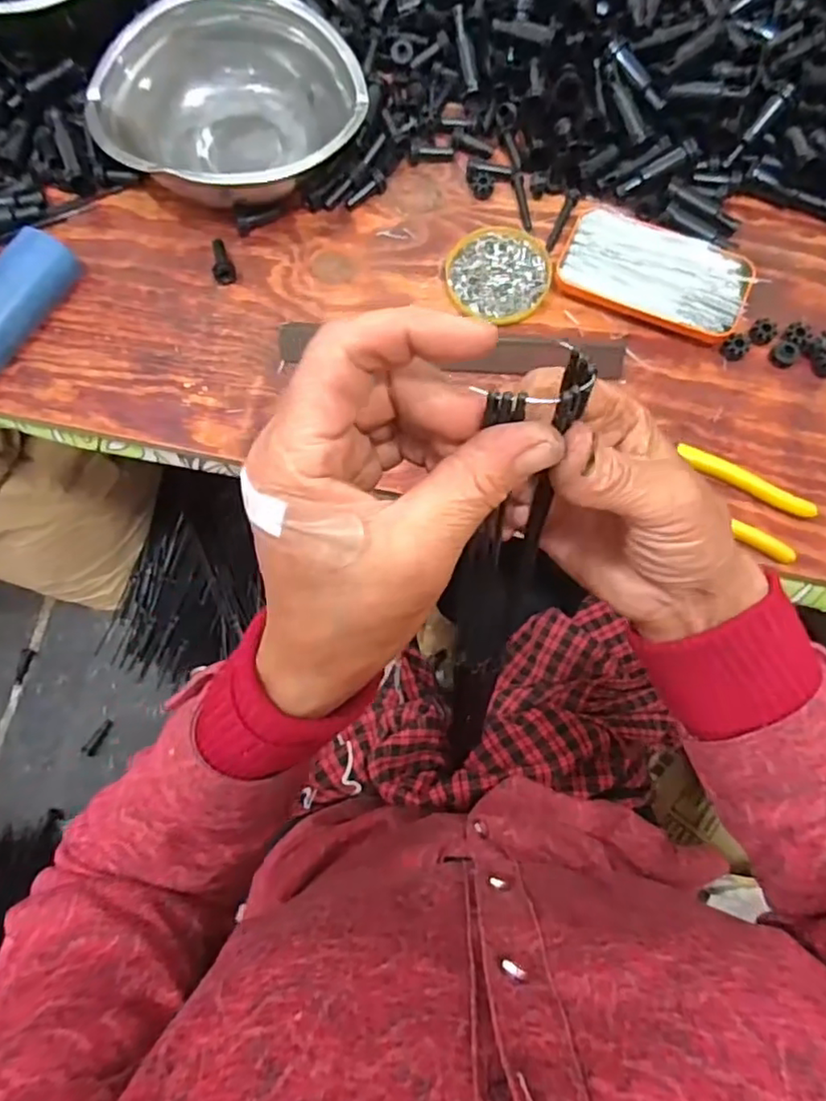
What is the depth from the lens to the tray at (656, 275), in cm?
49.6
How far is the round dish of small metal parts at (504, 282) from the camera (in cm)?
51.1
